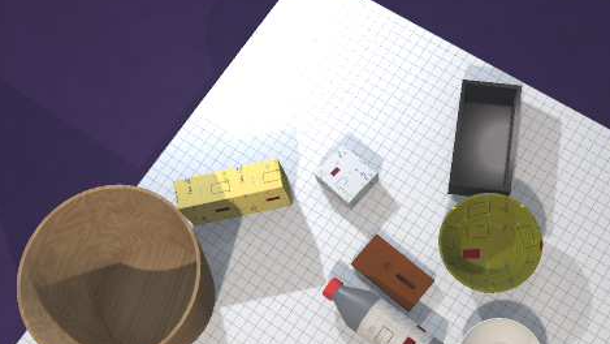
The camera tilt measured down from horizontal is 68 degrees.
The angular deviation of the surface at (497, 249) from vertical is 90 degrees.
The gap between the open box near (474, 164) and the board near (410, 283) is 112 millimeters.
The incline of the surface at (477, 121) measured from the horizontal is 0 degrees.
